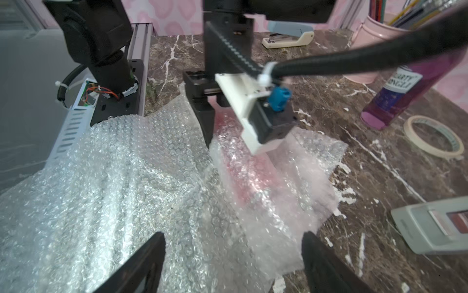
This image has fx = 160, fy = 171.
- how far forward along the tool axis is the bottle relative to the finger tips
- 20.3 centimeters.
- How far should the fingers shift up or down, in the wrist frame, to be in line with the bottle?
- Up 6.5 centimeters.
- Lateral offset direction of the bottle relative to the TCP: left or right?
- Right.
